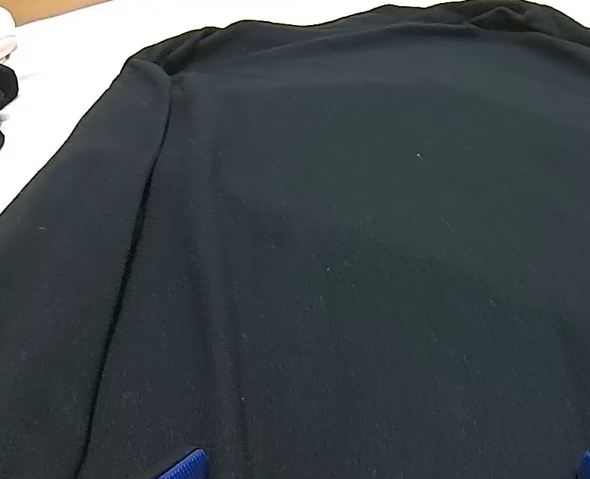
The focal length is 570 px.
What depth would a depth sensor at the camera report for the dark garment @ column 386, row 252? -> 8.2 inches.
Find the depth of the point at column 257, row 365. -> 6.7 inches.
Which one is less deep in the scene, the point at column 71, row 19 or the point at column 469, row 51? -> The point at column 469, row 51.
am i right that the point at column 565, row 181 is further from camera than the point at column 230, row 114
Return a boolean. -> False
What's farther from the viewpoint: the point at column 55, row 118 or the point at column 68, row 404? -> The point at column 55, row 118.
